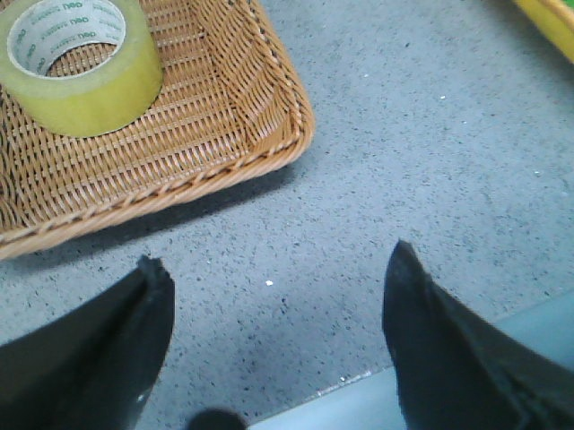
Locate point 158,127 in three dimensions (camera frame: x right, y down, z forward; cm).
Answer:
(-10.0, -5.2, 34.1)

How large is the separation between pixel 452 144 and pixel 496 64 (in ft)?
0.328

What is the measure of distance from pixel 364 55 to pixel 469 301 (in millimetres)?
228

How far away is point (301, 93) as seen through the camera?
29.3 centimetres

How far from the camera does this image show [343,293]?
0.995 feet

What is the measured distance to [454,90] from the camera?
1.256 ft

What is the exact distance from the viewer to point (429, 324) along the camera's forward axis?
0.092 meters

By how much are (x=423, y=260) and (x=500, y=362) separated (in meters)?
0.252

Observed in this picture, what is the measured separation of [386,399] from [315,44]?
11.66 inches

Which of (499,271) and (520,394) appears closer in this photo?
(520,394)

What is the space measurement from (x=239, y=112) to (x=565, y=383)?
1.007ft

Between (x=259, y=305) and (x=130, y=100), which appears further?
(x=130, y=100)

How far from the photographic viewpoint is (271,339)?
288 millimetres

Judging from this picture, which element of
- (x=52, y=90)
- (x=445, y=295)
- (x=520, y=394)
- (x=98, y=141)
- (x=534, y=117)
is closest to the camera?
(x=520, y=394)

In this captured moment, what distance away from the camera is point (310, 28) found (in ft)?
1.349

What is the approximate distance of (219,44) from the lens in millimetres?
361

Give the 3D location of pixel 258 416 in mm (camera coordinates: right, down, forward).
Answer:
(-18, 134, 269)

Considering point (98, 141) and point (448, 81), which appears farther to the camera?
point (448, 81)

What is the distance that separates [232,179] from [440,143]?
0.186 m

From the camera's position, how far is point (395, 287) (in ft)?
0.360

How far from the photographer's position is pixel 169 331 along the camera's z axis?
10.8 centimetres

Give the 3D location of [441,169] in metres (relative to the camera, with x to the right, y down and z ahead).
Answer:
(0.121, -0.020, 0.348)

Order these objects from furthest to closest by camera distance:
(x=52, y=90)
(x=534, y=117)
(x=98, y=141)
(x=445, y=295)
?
(x=534, y=117)
(x=98, y=141)
(x=52, y=90)
(x=445, y=295)
